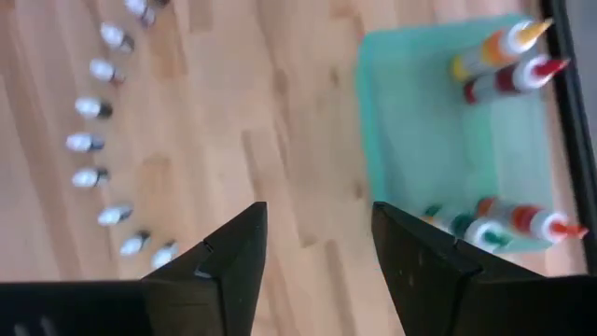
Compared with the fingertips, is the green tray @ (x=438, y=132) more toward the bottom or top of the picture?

The green tray @ (x=438, y=132) is closer to the top edge than the fingertips.

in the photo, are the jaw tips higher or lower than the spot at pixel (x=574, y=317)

The jaw tips are higher in the photo.

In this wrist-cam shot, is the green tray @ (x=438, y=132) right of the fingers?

yep

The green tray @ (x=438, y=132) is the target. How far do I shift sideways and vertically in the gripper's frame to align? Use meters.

Aligning the claw with the green tray @ (x=438, y=132) in the end effector's frame takes 0.165m right and 0.035m down.

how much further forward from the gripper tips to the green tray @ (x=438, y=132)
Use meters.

The along-axis distance from the fingertips to the green tray @ (x=438, y=132) works out to 0.275m.

